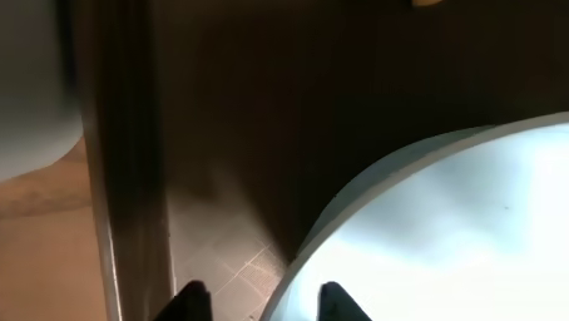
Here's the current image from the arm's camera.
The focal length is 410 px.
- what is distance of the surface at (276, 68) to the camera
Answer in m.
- Roughly 0.108 m from the viewpoint.
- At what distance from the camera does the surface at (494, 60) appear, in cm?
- Around 10.7 cm.
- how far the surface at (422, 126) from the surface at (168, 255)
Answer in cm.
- It's about 8.2 cm.
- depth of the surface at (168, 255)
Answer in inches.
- About 4.8 in.
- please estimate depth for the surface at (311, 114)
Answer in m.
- The camera is 0.111 m from the surface at (311, 114).
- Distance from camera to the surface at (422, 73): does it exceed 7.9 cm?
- Yes
